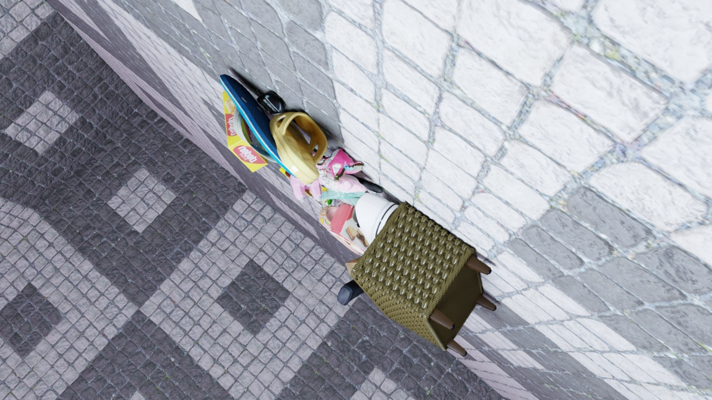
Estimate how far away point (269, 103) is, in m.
1.036
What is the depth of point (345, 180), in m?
0.992
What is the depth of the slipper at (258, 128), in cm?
102.3
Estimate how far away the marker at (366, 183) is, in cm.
106.0
